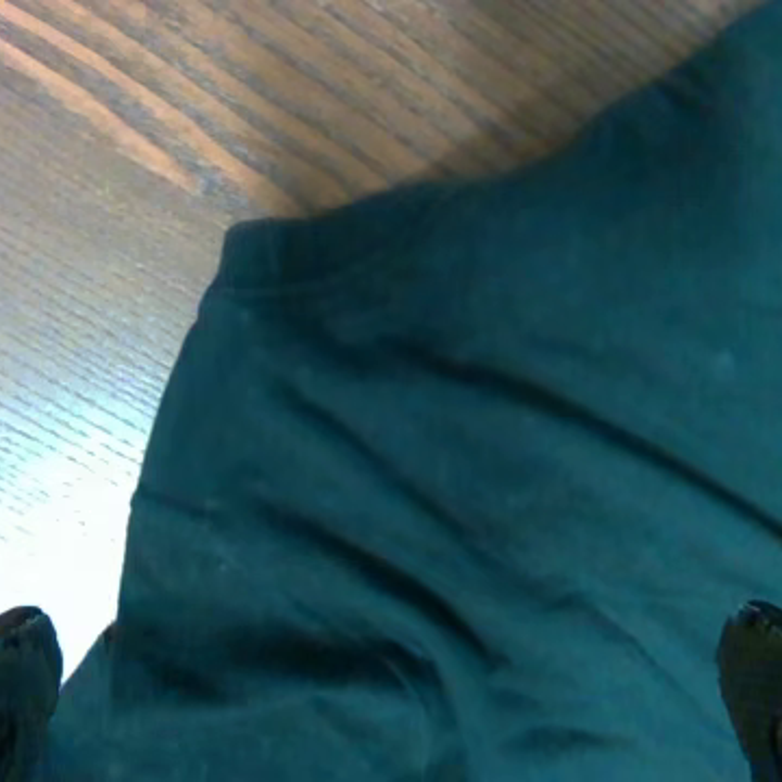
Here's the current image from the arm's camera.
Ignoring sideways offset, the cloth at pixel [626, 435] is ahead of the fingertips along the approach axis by 5.5 in.
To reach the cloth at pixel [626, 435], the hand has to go right.
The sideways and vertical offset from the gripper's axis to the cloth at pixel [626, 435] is 3.2 in right and 1.9 in down.
